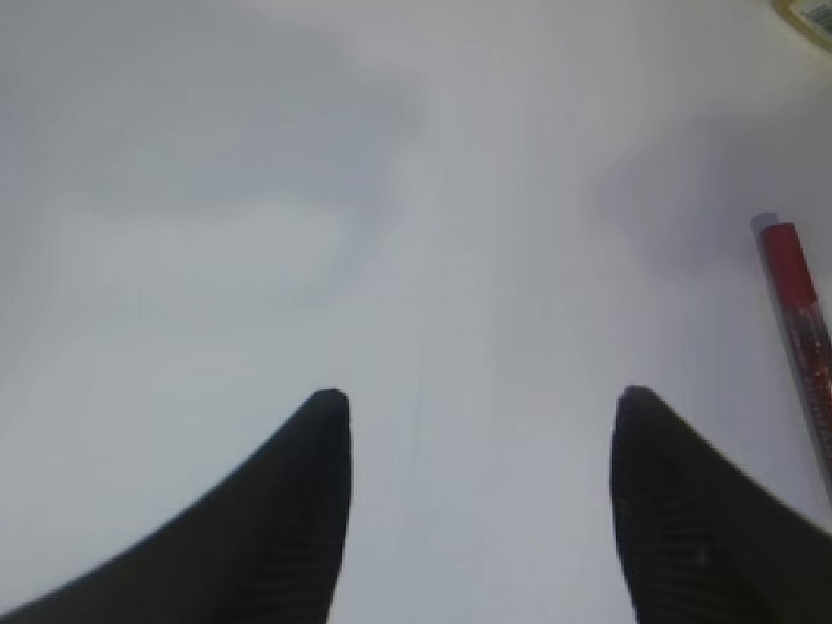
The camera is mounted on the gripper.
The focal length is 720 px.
Question: How far does the red tube sit to either side of the jaws?
Answer: right by 12.9 cm

